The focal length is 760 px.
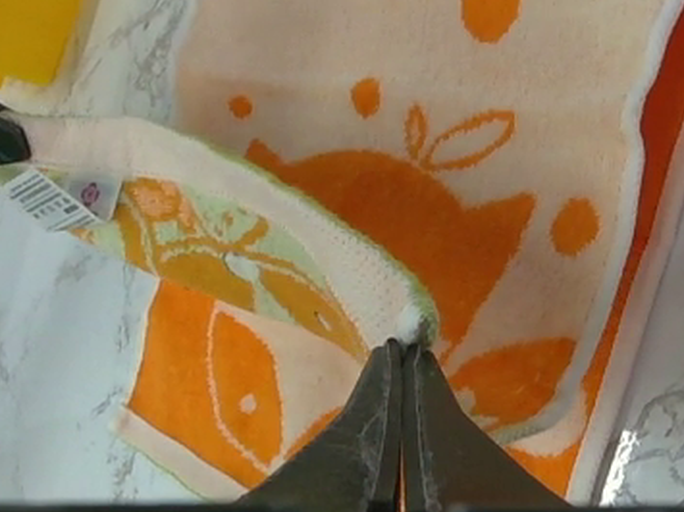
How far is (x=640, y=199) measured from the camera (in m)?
0.217

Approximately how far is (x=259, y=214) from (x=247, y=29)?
6.01 inches

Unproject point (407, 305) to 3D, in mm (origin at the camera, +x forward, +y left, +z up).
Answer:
(154, -14, -10)

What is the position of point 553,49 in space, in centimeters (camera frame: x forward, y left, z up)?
(24.0, -6.9, 6.7)

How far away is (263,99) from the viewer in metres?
0.340

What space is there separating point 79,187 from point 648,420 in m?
0.211

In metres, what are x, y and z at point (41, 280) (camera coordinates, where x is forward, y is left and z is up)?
(0.467, 0.178, -0.014)

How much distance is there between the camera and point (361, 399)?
11.4cm

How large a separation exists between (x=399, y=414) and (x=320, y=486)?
0.028 metres

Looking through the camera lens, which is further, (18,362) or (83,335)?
(18,362)

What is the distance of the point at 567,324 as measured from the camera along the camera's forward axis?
8.65 inches

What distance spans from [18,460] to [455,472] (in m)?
0.427

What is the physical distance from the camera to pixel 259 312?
0.265m

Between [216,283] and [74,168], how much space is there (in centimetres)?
7.0

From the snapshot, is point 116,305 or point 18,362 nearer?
point 116,305

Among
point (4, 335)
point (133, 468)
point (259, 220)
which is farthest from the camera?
point (4, 335)

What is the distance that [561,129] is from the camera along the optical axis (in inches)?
9.21

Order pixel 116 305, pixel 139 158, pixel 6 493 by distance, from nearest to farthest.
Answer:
pixel 139 158, pixel 116 305, pixel 6 493

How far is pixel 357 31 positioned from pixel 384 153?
0.058 metres

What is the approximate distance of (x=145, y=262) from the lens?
0.924 feet

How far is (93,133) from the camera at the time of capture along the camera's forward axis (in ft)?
0.906

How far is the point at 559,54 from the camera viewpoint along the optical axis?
238 millimetres

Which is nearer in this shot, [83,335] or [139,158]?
[139,158]
